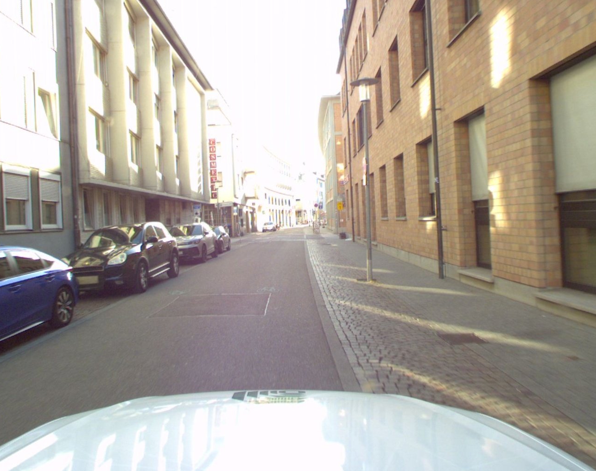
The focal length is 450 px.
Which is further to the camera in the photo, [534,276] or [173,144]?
[173,144]

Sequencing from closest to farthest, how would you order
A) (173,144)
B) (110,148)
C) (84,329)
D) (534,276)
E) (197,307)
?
(84,329) < (534,276) < (197,307) < (110,148) < (173,144)

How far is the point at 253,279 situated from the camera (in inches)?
461

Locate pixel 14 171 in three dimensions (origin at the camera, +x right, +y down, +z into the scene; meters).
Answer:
(-7.18, -1.59, 10.71)

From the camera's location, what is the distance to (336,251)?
21.3 metres

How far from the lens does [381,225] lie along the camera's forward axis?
19.2m

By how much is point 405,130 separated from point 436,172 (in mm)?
3737

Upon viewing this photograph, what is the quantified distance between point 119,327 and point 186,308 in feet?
4.82

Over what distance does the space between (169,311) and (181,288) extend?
2.93 meters

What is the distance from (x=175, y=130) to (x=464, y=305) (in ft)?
79.2

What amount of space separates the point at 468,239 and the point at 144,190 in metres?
14.1

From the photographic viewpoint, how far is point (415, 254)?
45.5 ft

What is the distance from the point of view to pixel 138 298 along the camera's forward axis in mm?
9450

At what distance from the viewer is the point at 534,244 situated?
23.8ft

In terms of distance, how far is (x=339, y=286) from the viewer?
409 inches

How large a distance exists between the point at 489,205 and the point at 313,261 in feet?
27.7

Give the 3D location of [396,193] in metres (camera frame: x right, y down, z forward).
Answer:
(3.40, -1.49, 16.09)

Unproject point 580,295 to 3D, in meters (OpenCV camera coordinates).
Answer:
(3.79, 0.80, 6.47)

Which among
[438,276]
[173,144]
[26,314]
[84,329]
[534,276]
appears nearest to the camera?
[26,314]

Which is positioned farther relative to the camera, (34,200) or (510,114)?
(34,200)

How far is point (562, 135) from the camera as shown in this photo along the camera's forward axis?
6.87 meters

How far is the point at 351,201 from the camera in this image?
28.7m

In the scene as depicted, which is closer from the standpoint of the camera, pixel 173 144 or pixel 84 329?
pixel 84 329
